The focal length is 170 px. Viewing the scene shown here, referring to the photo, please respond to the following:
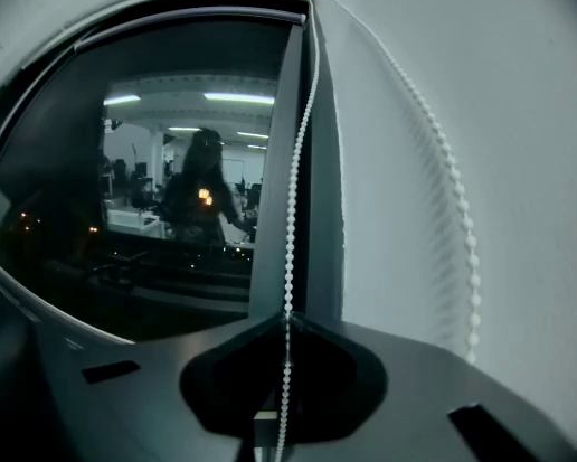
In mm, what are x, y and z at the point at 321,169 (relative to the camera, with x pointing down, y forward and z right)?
(-53, 138, 28)

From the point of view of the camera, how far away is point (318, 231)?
127mm

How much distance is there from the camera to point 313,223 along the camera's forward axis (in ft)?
0.421

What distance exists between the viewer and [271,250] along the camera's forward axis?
14.4 centimetres

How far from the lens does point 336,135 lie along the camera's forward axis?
147 millimetres

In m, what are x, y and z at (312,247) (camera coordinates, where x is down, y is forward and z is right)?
(0.013, 0.125, 0.018)

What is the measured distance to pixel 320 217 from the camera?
0.130 metres

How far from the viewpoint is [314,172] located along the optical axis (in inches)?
5.38

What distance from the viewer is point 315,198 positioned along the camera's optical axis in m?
0.132

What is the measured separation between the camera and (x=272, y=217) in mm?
148

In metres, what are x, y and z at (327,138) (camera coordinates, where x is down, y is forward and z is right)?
(-0.088, 0.146, 0.037)

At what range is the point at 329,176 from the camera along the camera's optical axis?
13.8 cm
